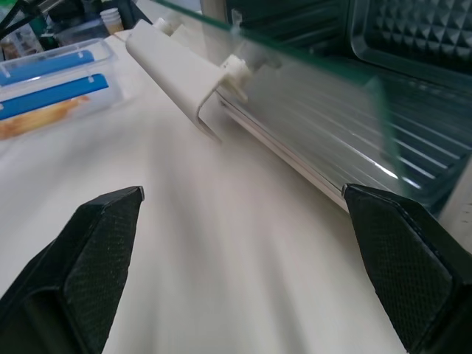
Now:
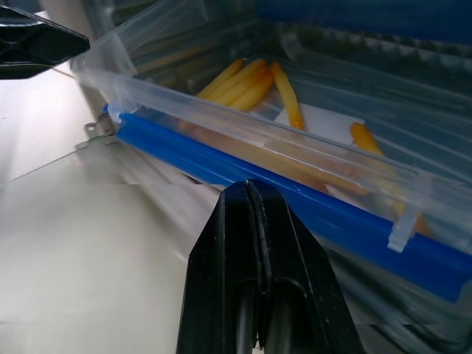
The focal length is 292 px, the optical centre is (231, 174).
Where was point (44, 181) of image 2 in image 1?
[174, 128]
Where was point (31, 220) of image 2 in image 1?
[168, 149]
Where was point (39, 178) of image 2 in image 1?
[170, 127]
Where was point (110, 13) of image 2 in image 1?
[236, 9]
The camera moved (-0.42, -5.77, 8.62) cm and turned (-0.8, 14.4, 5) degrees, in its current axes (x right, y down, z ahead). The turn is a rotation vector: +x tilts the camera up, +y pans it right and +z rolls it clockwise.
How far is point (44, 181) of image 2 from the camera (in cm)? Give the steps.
Same point in image 1: (174, 128)
Lens distortion: small
Without the rotation = (174, 128) rotated by (0.8, -14.4, -5) degrees = (87, 129)
Parallax in y = 129 − 181 = -52 px
Pixels from centre = 129 − 174 = -45 px
Depth = (focal length × move down − pixels from centre × move ahead) ÷ parallax = (292 × (-5.77) − (-45) × 8.62) ÷ (-52) = (-1684.84 − (-387.9)) ÷ (-52) = -1296.94 ÷ (-52) = 24.9 cm
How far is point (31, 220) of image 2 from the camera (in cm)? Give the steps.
Same point in image 1: (168, 149)
Lens distortion: small
Without the rotation = (168, 149) rotated by (0.8, -14.4, -5) degrees = (82, 152)
Parallax in y = 152 − 220 = -68 px
Pixels from centre = 152 − 174 = -22 px
Depth = (focal length × move down − pixels from centre × move ahead) ÷ parallax = (292 × (-5.77) − (-22) × 8.62) ÷ (-68) = (-1684.84 − (-189.64)) ÷ (-68) = -1495.2 ÷ (-68) = 22.0 cm
